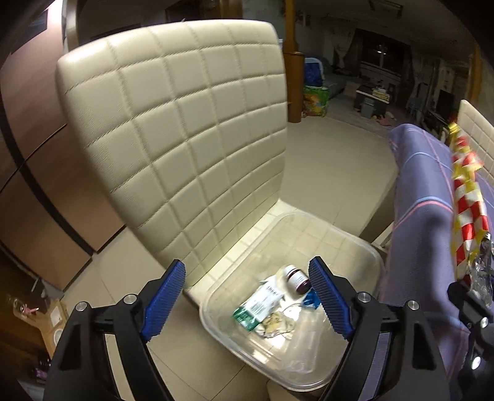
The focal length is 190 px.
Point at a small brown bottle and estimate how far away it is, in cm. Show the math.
Pixel: (297, 280)
Opposite edges: (289, 287), (303, 272)
Apparent span = √((303 − 289)² + (287 − 272)²) = 21 px
True span ≈ 4.2 cm
Distance from the camera = focal length × true span ÷ apparent span = 190 × 4.2 ÷ 21 = 38.0 cm
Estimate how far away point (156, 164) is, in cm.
21.2
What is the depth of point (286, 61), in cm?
153.8
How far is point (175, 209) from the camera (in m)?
0.266
